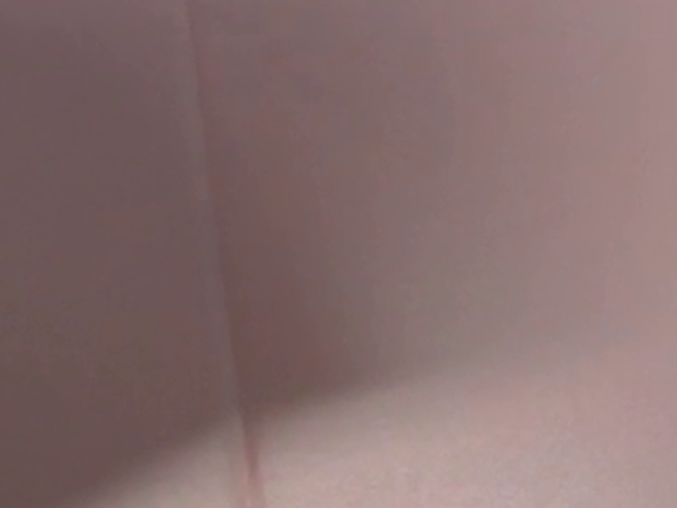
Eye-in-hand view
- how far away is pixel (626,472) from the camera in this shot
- 15.8 centimetres
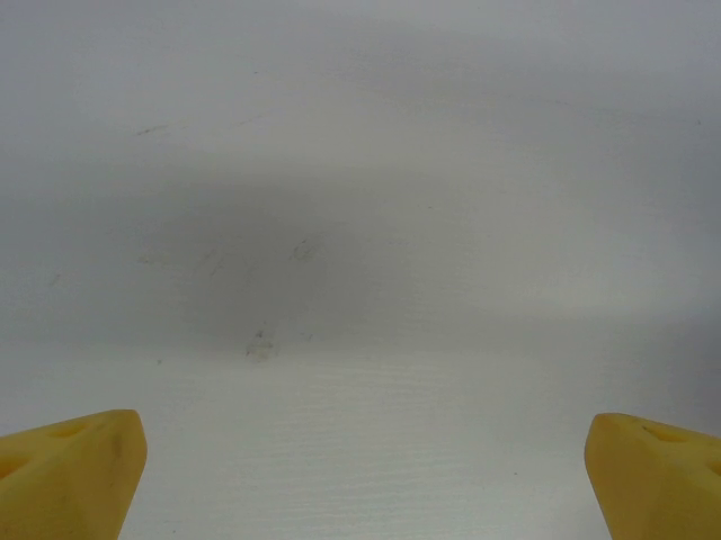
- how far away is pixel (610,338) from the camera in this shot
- 24.3 centimetres
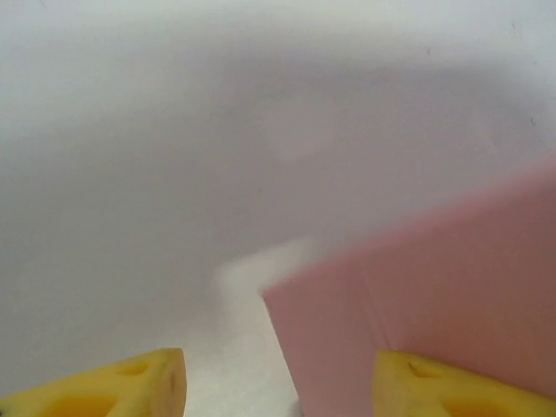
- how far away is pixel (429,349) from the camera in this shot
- 8.6 centimetres
